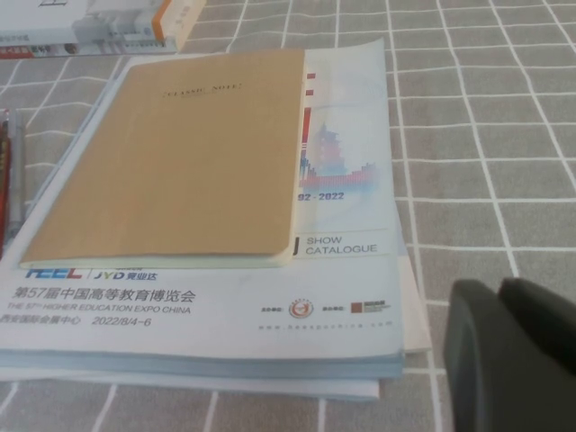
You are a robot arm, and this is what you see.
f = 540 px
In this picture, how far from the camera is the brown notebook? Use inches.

13.0 in

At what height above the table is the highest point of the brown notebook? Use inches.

1.1 in

